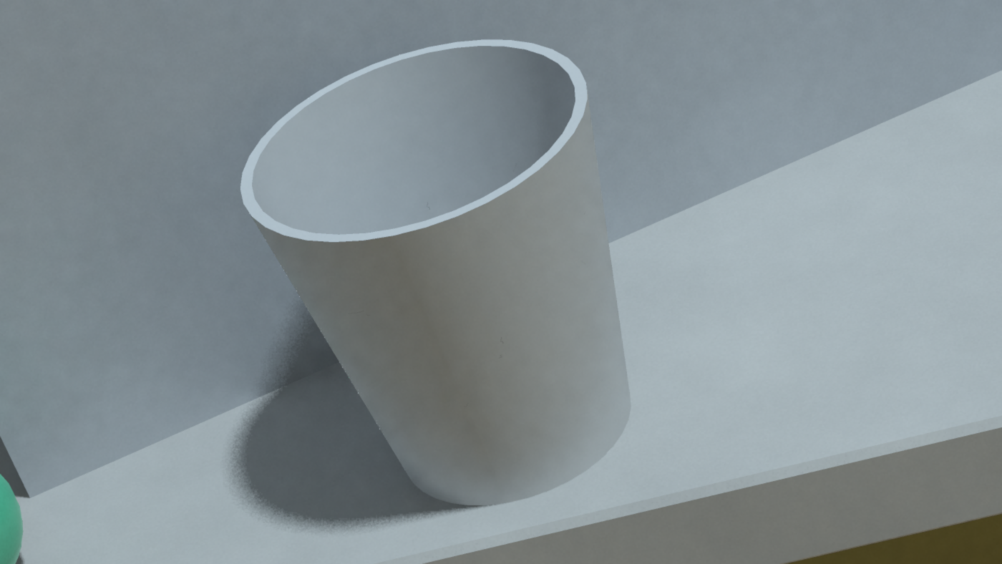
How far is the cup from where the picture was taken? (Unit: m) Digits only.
0.66
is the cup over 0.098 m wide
no
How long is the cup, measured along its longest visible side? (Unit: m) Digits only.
0.12
